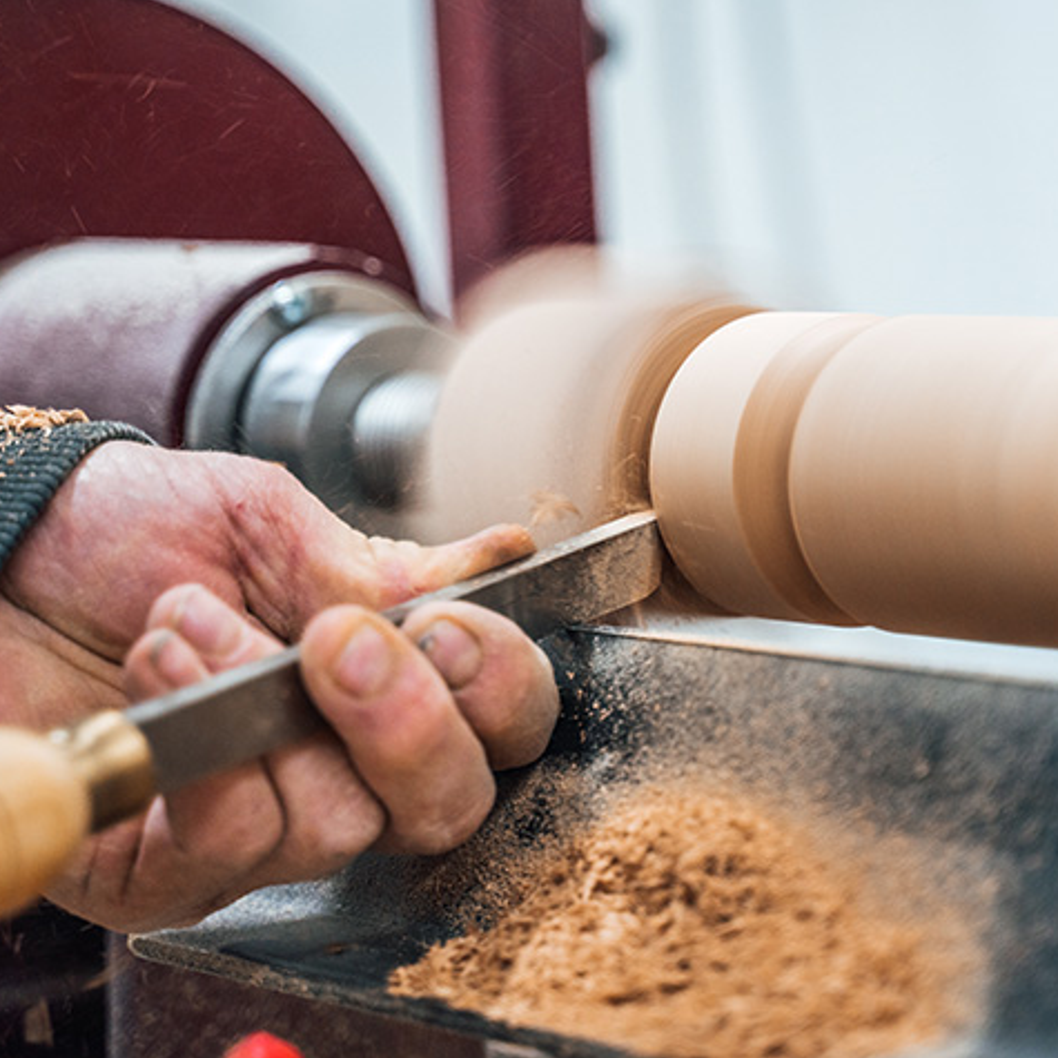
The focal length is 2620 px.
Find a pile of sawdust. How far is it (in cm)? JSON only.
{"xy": [711, 945], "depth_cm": 45.8}
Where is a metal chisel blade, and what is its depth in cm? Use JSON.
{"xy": [279, 678], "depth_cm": 46.4}
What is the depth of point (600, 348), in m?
0.573
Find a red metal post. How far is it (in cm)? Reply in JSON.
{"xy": [513, 65], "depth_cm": 74.4}
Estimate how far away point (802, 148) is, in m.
0.873
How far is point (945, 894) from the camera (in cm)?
44.1
